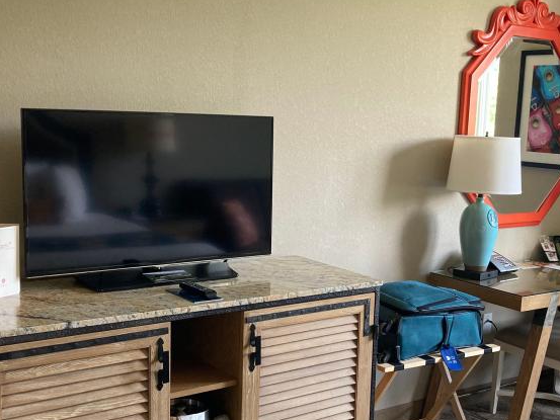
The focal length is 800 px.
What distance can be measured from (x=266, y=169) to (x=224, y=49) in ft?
1.51

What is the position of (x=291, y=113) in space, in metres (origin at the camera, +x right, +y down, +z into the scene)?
(0.04, -0.36, 3.06)

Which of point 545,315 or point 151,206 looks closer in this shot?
point 151,206

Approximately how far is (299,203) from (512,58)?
1360 millimetres

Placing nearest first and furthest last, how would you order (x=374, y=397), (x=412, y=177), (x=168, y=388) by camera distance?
(x=168, y=388) → (x=374, y=397) → (x=412, y=177)

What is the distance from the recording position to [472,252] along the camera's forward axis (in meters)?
3.42

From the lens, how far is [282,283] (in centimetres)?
259

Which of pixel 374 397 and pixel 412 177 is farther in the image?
pixel 412 177

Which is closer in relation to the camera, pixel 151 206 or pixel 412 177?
pixel 151 206

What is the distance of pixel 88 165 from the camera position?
7.83 feet

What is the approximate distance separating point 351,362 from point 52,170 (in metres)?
1.14

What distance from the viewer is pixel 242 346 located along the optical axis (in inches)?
94.7

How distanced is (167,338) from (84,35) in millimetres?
1012

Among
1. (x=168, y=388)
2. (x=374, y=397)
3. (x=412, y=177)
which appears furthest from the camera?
(x=412, y=177)

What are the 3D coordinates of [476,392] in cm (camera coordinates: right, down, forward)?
(98, 91, 390)

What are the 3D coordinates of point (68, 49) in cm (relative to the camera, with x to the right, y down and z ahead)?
(-66, -50, 257)

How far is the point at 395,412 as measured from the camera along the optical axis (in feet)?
11.6

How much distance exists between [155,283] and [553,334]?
72.1 inches

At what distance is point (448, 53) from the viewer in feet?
11.5

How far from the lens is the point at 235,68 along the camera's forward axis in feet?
9.52

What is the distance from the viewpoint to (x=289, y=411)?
2549 millimetres

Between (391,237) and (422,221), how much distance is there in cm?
19

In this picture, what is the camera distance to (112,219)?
2.45 meters
